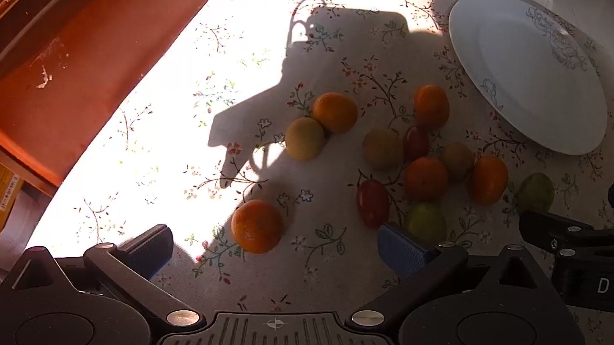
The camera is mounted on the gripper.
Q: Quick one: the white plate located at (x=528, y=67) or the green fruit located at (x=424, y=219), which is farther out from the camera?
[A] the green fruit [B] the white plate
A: B
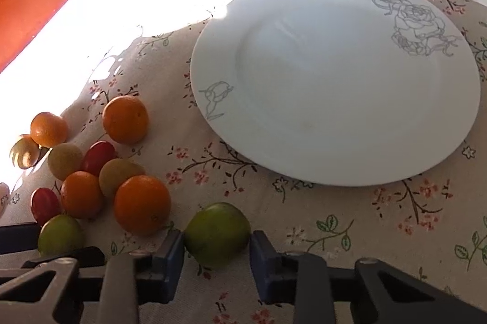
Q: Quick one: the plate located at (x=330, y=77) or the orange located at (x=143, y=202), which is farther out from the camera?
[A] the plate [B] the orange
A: A
